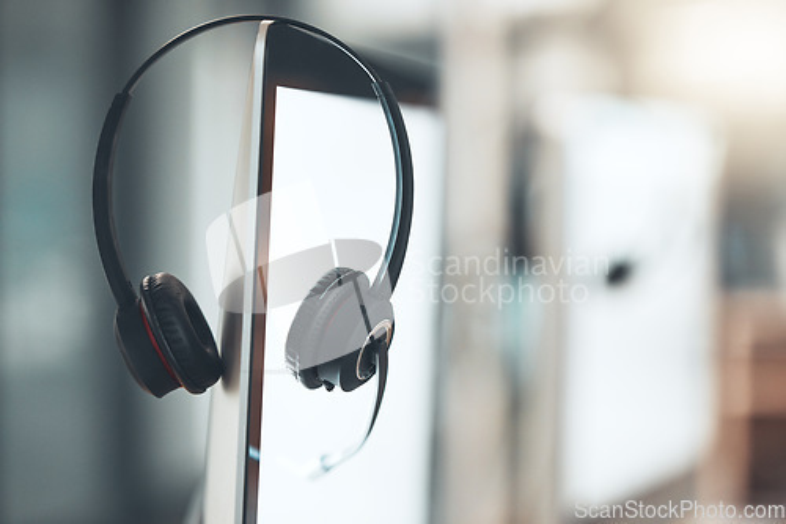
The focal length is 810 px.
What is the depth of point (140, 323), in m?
0.382
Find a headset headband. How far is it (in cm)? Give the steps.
Position in the image: (112, 140)
Edges: (93, 175), (407, 150)
Apparent span = sqrt((407 - 93)**2 + (175 - 150)**2) = 315 px
Physical span ~ 16.0 cm
Distance from the camera = focal length * physical span / apparent span = 810 * 16.0 / 315 = 41.1 cm
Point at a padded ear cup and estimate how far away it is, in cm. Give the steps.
Position in the image: (332, 329)
Edges: (308, 387), (357, 271)
Apparent span = sqrt((357 - 308)**2 + (387 - 271)**2) = 126 px
Physical span ~ 6.1 cm
Distance from the camera = focal length * physical span / apparent span = 810 * 6.1 / 126 = 39.2 cm
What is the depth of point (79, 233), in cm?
51.2
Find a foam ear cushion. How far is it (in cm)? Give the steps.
Position in the image: (181, 331)
Edges: (154, 274), (208, 386)
Apparent span = sqrt((208 - 154)**2 + (386 - 274)**2) = 124 px
Physical span ~ 5.8 cm
Distance from the camera = focal length * physical span / apparent span = 810 * 5.8 / 124 = 37.9 cm
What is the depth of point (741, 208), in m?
0.553
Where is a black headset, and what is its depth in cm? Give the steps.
Position in the image: (319, 320)
Edges: (99, 250), (389, 298)
Apparent span = sqrt((389 - 99)**2 + (298 - 250)**2) = 294 px
Physical span ~ 14.1 cm
Distance from the camera = focal length * physical span / apparent span = 810 * 14.1 / 294 = 38.8 cm
